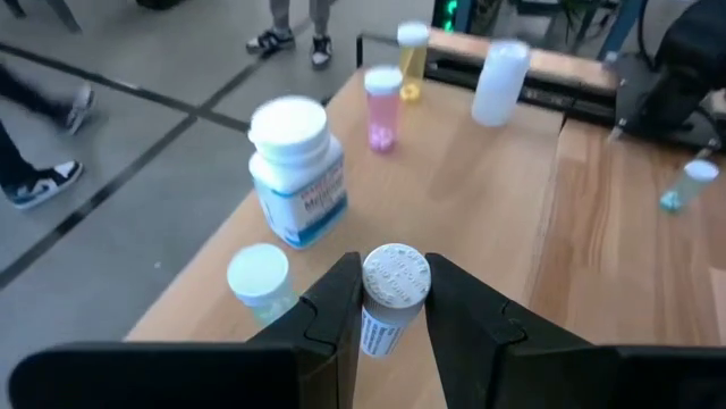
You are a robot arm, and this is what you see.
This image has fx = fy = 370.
Determine whether the white cap at pixel <258, 267> is narrower than 5.1 centimetres.
a) No
b) Yes
b
When you look at this photo, can you tell me which of the two, the white cap at pixel <258, 267> or the pink bottle, is positioned farther away from the camera that took it?
a) the white cap
b) the pink bottle
b
